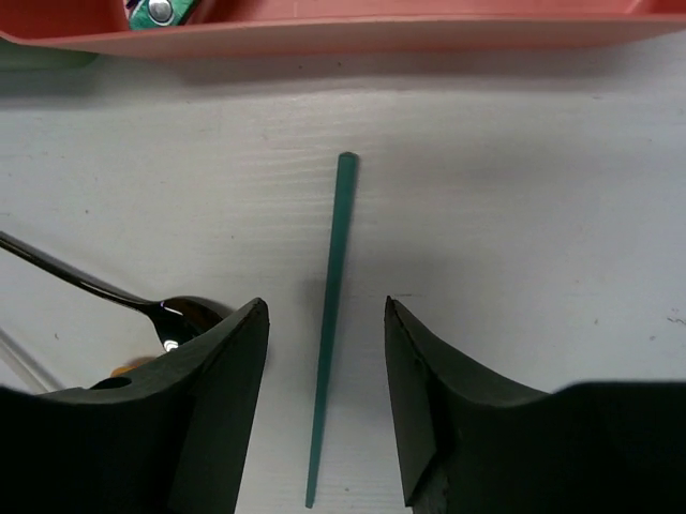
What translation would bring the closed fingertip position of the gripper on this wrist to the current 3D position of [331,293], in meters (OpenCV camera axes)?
(0.001, -0.003, 0.032)

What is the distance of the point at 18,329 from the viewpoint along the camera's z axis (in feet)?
0.683

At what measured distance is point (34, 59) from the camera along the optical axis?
132mm

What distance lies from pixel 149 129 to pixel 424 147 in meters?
0.107

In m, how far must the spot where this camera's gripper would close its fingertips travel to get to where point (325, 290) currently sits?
0.033

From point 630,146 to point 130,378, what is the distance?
0.170 meters

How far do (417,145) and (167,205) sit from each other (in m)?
0.105

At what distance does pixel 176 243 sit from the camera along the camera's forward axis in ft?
0.595

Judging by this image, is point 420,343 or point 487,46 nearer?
point 420,343

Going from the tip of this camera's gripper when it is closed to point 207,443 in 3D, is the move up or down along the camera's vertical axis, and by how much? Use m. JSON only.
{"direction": "down", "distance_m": 0.020}

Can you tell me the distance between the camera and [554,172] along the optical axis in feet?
0.503

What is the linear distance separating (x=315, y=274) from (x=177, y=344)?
0.069 metres

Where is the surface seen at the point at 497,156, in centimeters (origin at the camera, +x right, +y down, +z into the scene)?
(5.7, -3.9, 15.4)

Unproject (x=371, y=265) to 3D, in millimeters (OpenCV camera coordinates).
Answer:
(12, 1, 175)

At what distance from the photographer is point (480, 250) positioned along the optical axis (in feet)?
0.549

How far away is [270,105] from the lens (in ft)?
0.512

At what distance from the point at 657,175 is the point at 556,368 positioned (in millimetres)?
87

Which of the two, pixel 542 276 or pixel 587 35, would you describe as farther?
pixel 542 276

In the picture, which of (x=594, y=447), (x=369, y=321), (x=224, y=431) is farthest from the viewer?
(x=369, y=321)

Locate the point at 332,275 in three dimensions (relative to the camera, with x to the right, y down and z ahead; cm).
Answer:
(-0.4, 0.5, 17.9)

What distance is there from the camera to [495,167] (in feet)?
0.509

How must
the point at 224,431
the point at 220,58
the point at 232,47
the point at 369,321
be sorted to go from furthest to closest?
the point at 369,321 > the point at 220,58 > the point at 232,47 > the point at 224,431

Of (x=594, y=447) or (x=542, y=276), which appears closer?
(x=594, y=447)

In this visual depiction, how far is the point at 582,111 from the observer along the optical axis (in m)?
0.145

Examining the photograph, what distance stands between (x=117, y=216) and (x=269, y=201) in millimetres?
68

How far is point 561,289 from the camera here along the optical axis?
0.557ft

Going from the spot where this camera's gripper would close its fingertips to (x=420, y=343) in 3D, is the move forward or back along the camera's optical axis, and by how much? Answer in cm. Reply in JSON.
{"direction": "back", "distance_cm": 4.8}
